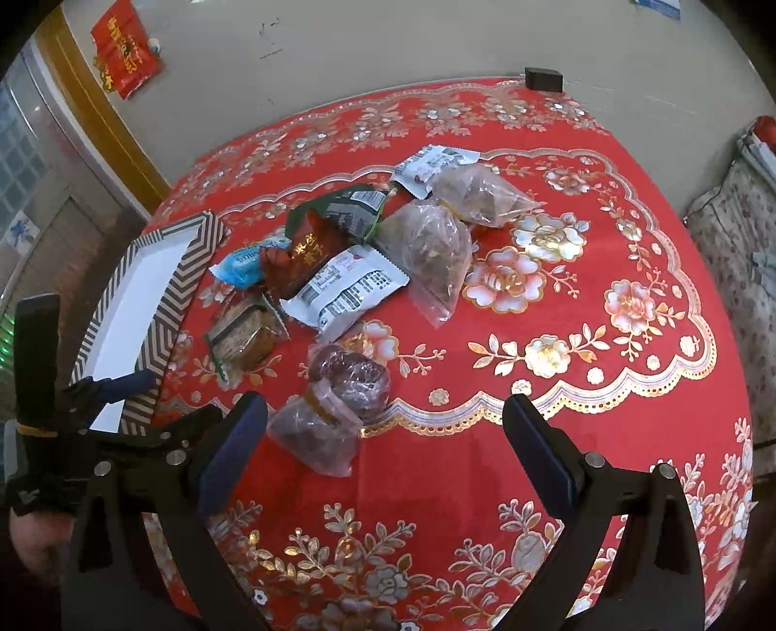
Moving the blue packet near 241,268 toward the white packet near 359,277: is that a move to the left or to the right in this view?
Right.

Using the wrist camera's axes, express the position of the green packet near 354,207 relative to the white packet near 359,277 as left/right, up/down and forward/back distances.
Left by 0.6cm, up by 5.9cm and forward by 1.6cm.

